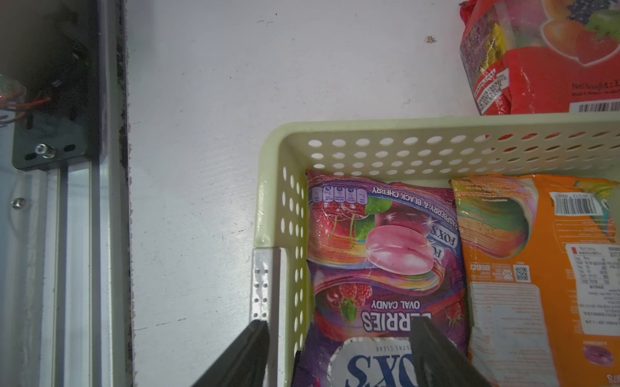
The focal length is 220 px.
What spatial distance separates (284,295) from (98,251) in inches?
7.77

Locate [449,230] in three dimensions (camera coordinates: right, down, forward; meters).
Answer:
(0.094, 0.020, 0.161)

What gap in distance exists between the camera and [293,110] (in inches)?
8.39

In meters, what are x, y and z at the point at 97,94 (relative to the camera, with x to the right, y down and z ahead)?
(-0.223, -0.098, 0.213)

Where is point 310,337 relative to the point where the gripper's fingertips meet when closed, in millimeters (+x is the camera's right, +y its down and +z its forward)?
(-13, 30, 43)

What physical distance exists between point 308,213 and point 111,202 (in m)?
0.19

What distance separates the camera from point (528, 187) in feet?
0.54

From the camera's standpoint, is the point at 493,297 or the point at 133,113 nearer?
the point at 493,297

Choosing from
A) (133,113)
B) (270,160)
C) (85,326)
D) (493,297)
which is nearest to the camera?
(270,160)

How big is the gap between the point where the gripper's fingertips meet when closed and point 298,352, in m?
0.05

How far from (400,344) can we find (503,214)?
117 millimetres

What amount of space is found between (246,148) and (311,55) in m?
0.12

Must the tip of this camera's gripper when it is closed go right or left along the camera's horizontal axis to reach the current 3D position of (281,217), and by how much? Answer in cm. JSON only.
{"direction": "left", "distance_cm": 2.6}

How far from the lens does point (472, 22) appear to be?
0.21 meters

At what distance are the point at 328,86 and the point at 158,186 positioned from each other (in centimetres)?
18.6

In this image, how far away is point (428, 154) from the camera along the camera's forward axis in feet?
0.48

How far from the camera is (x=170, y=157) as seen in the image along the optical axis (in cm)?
20.5

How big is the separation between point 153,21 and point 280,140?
10.02 inches

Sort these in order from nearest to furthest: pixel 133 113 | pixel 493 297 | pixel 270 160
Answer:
pixel 270 160 < pixel 493 297 < pixel 133 113

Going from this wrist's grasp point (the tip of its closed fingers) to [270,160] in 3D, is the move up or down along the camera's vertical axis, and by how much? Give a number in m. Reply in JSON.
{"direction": "up", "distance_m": 0.070}

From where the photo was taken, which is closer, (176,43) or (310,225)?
(310,225)

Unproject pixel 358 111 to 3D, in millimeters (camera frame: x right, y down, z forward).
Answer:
(36, -82, 213)

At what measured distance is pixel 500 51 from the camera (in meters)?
0.17

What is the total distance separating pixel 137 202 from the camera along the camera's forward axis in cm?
19.7

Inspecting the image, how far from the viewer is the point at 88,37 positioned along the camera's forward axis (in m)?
0.22

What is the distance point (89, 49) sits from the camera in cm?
21.7

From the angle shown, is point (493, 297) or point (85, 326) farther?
point (85, 326)
